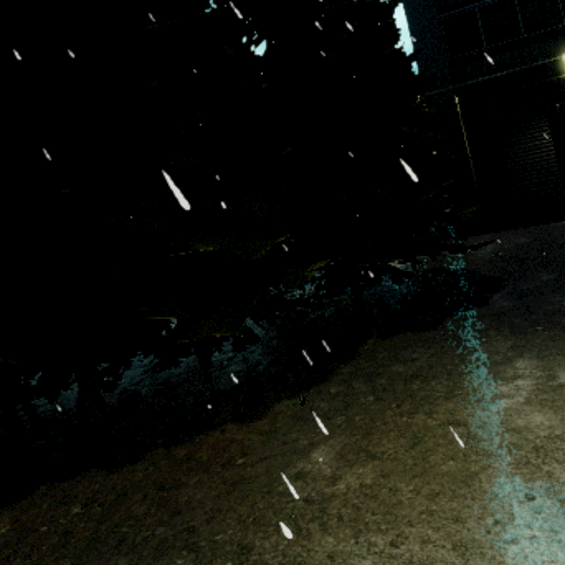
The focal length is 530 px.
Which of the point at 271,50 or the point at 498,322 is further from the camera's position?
the point at 271,50

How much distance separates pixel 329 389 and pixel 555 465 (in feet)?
11.2

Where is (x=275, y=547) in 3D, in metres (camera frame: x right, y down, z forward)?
(-0.12, 2.33, 5.24)

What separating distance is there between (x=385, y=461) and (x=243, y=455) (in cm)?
178

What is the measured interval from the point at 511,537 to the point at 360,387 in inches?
141

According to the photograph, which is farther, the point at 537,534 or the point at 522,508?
the point at 522,508

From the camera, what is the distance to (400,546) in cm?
499

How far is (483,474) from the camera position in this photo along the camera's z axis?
574 centimetres

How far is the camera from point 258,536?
5.44 meters

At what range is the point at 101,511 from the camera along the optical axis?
20.9 feet

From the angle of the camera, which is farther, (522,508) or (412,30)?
(412,30)

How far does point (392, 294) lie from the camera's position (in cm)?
1338

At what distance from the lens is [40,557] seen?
225 inches

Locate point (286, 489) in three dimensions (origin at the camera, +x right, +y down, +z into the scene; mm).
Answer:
(-10, 2141, 6104)

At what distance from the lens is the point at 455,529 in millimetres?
5069

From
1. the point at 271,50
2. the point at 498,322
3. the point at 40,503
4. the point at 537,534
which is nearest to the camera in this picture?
the point at 537,534

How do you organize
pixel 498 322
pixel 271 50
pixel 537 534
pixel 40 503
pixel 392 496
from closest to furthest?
1. pixel 537 534
2. pixel 392 496
3. pixel 40 503
4. pixel 498 322
5. pixel 271 50

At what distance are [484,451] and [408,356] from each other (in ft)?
10.3

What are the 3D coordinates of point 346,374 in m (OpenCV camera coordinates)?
(0.95, 1.38, 8.98)

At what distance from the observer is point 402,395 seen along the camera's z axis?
7.81 metres

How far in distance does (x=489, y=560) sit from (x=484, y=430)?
2.04m

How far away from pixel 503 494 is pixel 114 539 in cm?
381

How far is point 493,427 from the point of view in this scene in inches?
259
